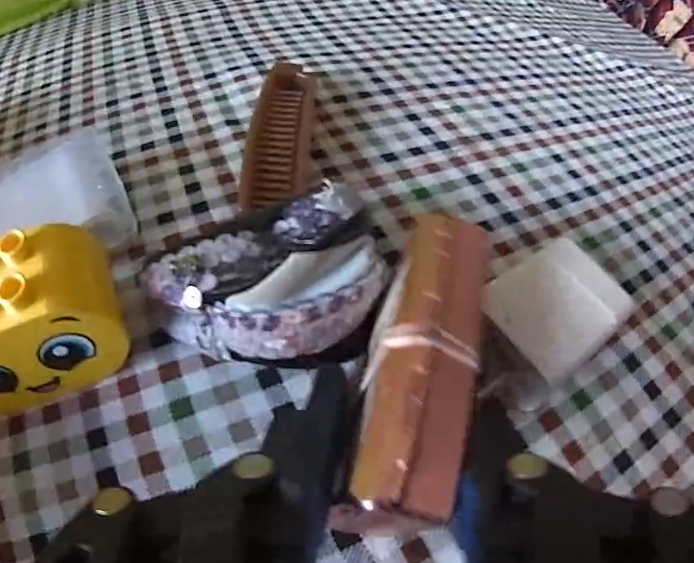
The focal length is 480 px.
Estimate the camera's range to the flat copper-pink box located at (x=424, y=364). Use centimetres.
Depth: 9.2 cm.
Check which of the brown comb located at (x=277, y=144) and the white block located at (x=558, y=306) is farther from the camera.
The brown comb is the farther one.
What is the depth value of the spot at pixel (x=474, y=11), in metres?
Estimated at 0.313 m.
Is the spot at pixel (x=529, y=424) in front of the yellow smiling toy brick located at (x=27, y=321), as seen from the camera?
no
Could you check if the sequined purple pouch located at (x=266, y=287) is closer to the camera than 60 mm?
no
